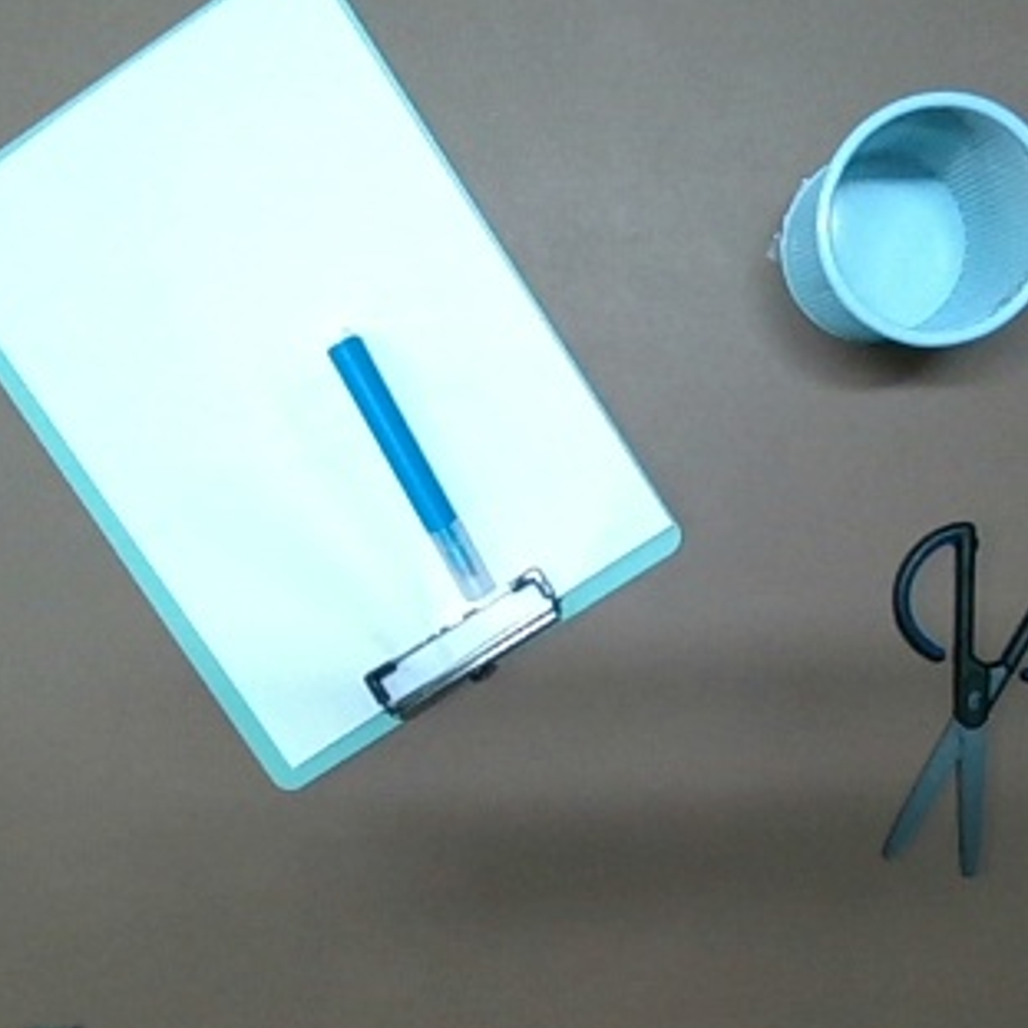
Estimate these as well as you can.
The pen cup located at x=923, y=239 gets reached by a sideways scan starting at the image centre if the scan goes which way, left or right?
right
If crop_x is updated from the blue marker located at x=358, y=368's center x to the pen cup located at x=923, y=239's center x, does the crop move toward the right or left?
right
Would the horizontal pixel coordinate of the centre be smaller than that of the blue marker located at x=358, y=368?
no
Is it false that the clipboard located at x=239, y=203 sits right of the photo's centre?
yes
